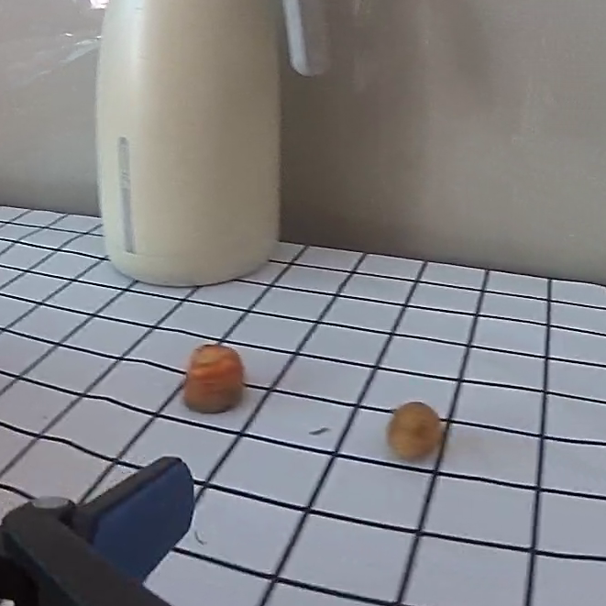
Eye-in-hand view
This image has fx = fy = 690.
Width-wise, the brown fruit near x=217, y=374 comes in at 30 millimeters.
Of the jug near x=186, y=55 and the brown fruit near x=217, y=374, the more distant from the viewpoint is the jug.
